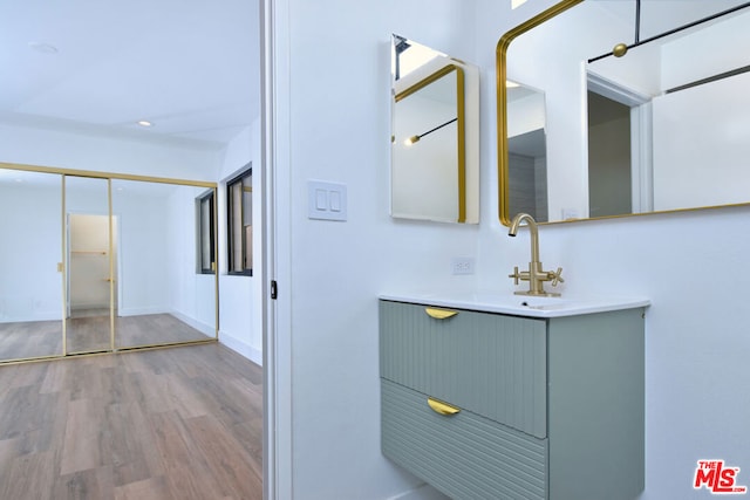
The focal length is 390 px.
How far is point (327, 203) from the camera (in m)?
1.344
